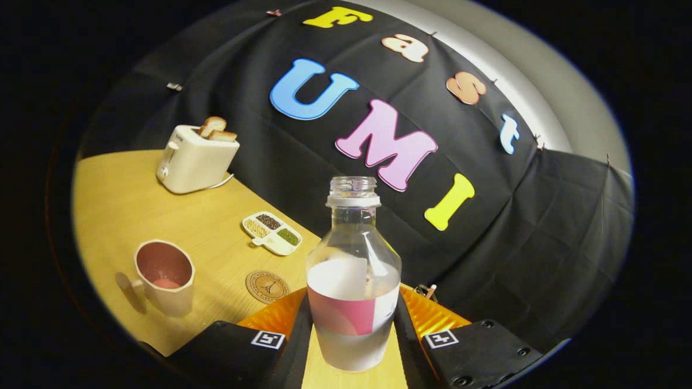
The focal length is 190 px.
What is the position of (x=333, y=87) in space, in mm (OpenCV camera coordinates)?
(-55, -493, 662)

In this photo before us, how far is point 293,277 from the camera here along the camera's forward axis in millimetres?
351

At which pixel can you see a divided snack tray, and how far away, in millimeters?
(272, 232), 438 millimeters

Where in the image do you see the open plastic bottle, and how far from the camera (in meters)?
(353,266), 0.093 meters

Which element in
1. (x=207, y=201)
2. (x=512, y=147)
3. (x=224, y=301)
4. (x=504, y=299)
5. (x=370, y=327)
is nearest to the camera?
(x=370, y=327)

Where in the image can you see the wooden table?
(122, 207)

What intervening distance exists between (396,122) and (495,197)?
672mm

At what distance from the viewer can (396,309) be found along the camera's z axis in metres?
0.102

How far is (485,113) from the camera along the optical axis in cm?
70.0

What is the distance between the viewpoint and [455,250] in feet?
2.729

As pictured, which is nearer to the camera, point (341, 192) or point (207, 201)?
point (341, 192)

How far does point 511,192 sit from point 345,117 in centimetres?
98.3

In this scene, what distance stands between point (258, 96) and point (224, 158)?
1.300ft

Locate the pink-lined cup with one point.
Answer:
(164,276)

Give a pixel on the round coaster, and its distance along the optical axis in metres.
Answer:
(267, 286), 0.284 metres

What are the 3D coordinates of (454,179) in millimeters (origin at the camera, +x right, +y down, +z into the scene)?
(478, -85, 757)

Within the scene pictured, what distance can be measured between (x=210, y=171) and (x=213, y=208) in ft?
0.398

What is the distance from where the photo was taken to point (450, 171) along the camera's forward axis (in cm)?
75.0

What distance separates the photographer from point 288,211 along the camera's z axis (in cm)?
75.5

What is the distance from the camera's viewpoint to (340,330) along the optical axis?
88 mm

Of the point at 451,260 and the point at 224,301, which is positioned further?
the point at 451,260

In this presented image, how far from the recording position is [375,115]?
0.692 metres
